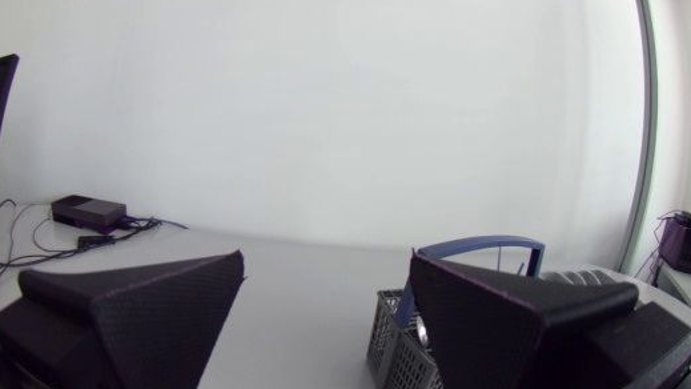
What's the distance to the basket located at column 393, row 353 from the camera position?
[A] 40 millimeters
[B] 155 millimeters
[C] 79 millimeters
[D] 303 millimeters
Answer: D
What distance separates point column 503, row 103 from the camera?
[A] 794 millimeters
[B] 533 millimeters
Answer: A
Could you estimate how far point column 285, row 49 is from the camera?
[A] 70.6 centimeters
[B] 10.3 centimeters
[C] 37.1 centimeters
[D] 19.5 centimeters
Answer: A
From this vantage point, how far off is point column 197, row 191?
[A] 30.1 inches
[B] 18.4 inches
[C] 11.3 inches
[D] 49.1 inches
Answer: A
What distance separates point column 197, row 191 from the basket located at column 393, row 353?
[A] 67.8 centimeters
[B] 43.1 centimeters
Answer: A
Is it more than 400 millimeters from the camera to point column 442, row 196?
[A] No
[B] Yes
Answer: B
